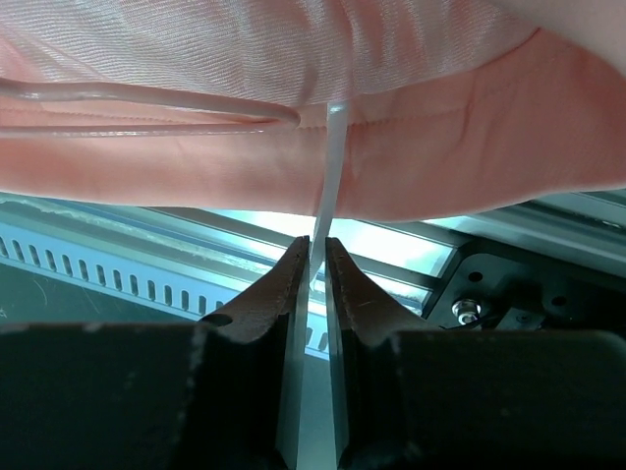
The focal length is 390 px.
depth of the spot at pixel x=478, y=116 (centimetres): 12.4
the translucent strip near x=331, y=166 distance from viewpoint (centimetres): 15.4
